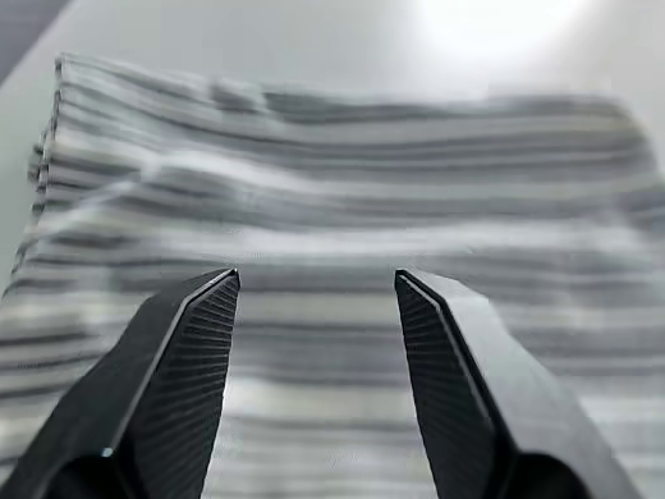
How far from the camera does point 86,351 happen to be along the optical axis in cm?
13.8

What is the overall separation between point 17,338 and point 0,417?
0.089 feet

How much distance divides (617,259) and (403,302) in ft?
0.48

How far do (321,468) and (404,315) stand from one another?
0.225ft

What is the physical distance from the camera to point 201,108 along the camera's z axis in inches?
8.18

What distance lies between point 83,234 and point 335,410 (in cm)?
12.4

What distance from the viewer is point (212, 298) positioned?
0.08 meters

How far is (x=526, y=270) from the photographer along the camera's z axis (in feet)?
0.58

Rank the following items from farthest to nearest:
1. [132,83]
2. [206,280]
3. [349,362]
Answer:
[132,83] > [349,362] > [206,280]

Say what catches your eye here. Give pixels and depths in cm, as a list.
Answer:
- striped cloth [338,220]: 18.1 cm

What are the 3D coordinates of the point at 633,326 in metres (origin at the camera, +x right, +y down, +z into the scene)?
(0.128, 0.033, 0.167)

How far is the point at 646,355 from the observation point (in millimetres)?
162

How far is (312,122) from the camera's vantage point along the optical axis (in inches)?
8.39

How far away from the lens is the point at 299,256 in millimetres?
168

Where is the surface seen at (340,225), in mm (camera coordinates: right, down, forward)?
(4, -11, 180)

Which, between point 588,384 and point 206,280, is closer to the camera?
point 206,280

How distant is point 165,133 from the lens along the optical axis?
0.642 ft
